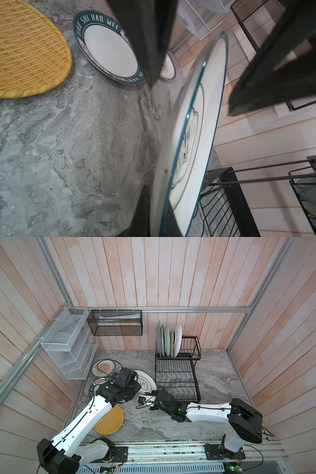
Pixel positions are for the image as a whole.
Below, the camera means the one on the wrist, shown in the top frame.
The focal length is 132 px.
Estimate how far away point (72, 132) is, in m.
0.213
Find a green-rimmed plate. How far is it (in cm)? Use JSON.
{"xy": [109, 47], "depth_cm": 35.0}
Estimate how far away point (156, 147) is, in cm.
32.3
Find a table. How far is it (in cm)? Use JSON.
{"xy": [54, 154], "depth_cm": 18.7}
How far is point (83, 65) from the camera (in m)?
0.279
